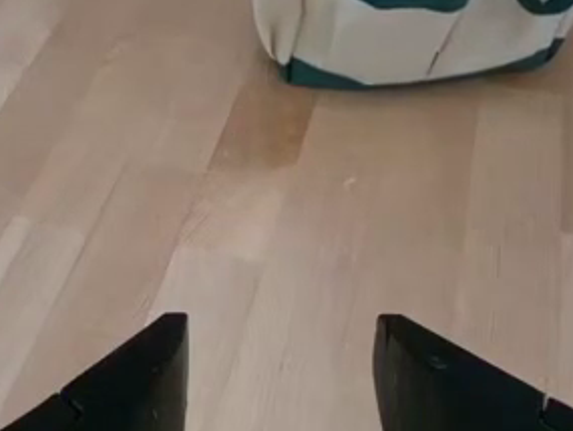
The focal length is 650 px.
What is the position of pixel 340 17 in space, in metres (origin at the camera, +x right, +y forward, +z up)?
(0.028, 0.352, 0.105)

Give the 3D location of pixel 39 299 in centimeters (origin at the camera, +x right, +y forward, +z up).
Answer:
(-12.4, 31.4, -4.2)

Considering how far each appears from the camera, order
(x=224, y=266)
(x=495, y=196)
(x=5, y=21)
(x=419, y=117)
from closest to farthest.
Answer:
(x=224, y=266), (x=495, y=196), (x=419, y=117), (x=5, y=21)

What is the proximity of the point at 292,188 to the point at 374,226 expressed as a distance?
4.9cm

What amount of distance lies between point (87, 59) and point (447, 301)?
0.887 ft

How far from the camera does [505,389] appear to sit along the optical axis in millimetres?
79

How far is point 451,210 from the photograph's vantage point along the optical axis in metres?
0.352

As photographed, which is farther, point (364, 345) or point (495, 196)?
point (495, 196)

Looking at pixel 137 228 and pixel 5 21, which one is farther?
pixel 5 21

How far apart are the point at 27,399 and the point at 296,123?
0.211m

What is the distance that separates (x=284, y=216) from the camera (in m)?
0.347

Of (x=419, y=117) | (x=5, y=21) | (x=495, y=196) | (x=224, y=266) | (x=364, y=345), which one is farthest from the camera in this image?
(x=5, y=21)

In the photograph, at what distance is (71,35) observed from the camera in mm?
432

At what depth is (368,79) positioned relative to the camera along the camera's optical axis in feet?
1.282

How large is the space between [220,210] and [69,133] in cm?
10.9

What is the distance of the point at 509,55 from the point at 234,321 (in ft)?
0.710

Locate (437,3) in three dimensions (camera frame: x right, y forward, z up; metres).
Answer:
(0.074, 0.336, 0.106)

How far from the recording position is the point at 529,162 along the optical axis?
373mm

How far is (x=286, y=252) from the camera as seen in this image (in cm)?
33.5

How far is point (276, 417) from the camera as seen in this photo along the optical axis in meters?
0.284

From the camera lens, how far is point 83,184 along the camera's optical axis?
357 millimetres

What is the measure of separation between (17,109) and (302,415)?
10.02 inches

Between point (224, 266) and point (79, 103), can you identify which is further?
point (79, 103)
